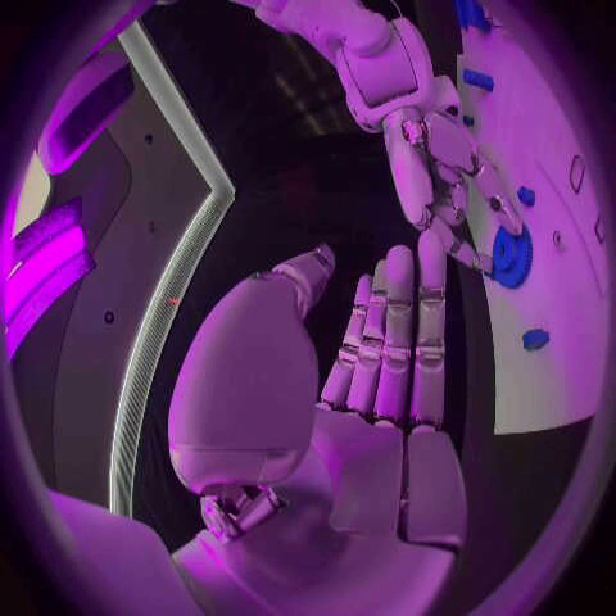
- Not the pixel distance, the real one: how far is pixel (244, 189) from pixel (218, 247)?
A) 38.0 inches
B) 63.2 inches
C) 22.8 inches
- C)
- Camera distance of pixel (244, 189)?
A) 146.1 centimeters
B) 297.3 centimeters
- A)
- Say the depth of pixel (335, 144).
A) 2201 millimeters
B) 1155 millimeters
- B)
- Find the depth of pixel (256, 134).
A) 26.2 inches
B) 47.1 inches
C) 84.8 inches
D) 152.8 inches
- B)
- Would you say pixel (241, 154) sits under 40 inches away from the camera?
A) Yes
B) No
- B)
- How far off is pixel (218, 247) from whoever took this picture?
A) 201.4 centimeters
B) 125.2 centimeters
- B)
